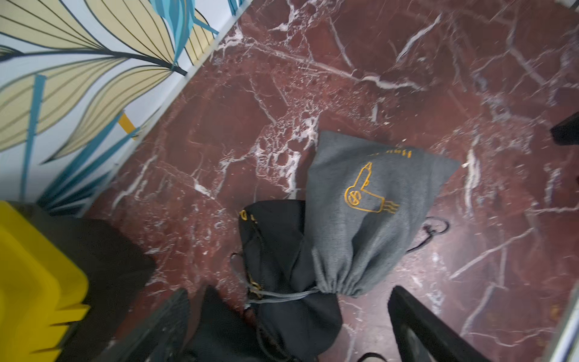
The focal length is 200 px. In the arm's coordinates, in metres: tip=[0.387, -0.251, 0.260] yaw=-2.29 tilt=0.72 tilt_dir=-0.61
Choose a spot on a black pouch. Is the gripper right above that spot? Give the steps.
Black pouch: at (276, 251)
Spot straight below the gripper: (300, 261)
Gap right in the image ≈ -0.028 m
Gap up in the image ≈ 0.009 m
Image right, in the arm's axes = (cos(yaw), sin(yaw)) = (cos(-2.29), sin(-2.29)) = (-0.659, -0.752)
Image up, in the arm's axes = (-sin(yaw), cos(yaw)) = (0.752, -0.659)
Move = gap right × image right + gap up × image up = -0.028 × (-0.659, -0.752) + 0.009 × (0.752, -0.659) = (0.025, 0.015) m
Goal = tip + move = (0.387, -0.251) + (0.025, 0.015) = (0.412, -0.236) m
Distance to move = √(0.025² + 0.015²) = 0.029 m
Lined up (within 0.02 m)? 0.029 ≥ 0.02, so no
